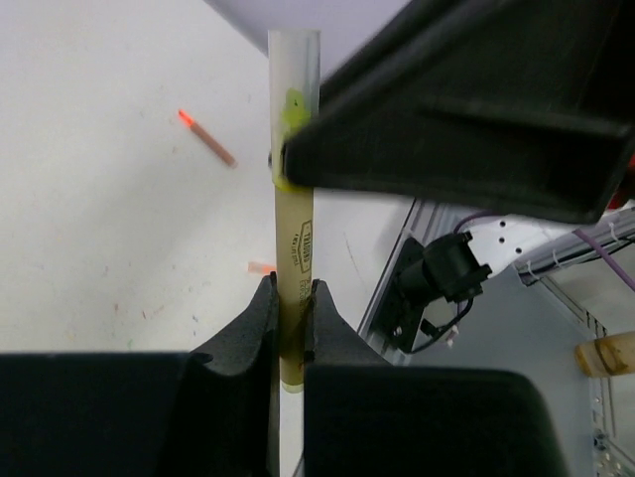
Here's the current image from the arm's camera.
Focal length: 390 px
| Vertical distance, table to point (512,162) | 0.378 meters |
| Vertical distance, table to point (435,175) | 0.368 meters |
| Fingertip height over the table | 0.295 meters |
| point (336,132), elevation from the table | 0.366 meters |
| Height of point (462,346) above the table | 0.000 meters |
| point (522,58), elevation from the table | 0.394 meters |
